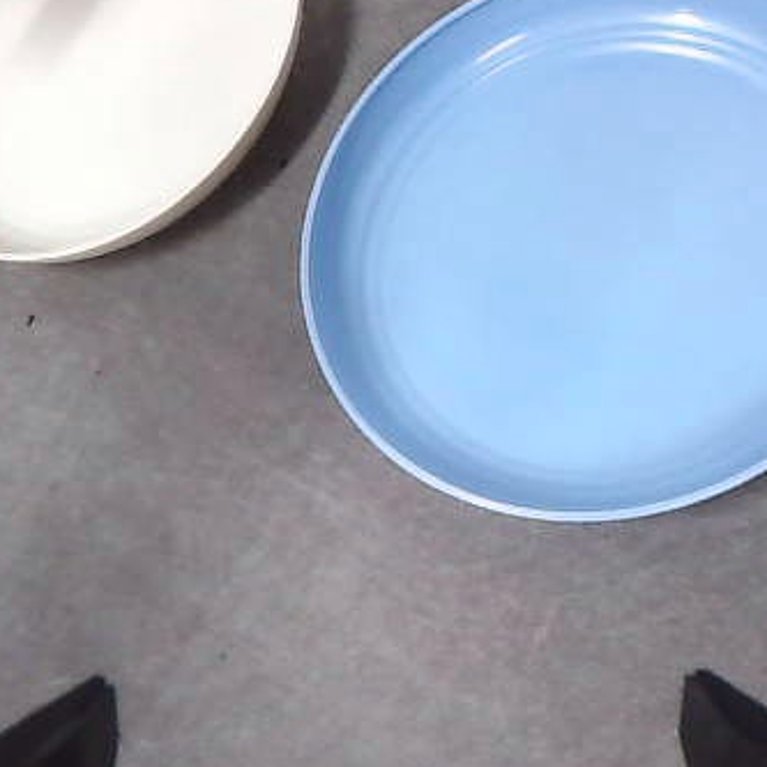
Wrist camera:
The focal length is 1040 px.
How far does the camera sit from the white plate at pixel (93, 84)? Give it in centimetres. -> Roughly 43.8 cm from the viewpoint.
Q: in the end effector's frame, how should the end effector translate to align with the white plate at pixel (93, 84)? Give it in centimetres. -> The offset is 12.8 cm to the left and 6.1 cm up.
